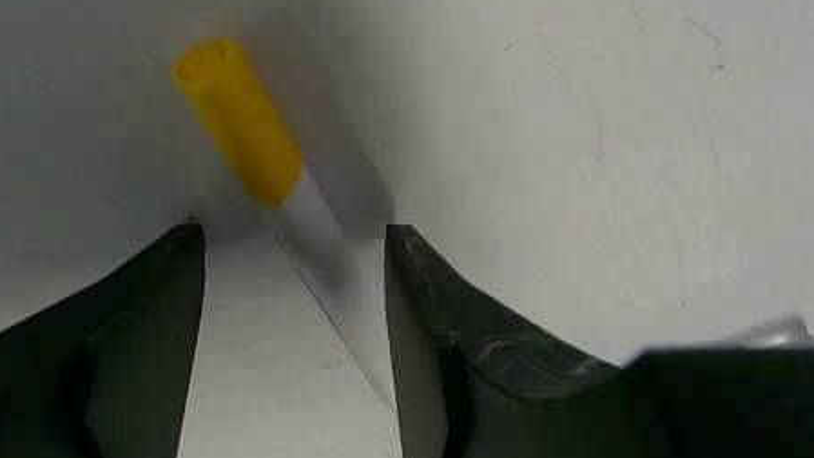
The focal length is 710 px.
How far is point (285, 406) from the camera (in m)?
0.20
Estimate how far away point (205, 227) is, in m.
0.15
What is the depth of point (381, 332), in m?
0.18
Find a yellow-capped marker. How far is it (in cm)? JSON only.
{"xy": [214, 75], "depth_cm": 11.7}
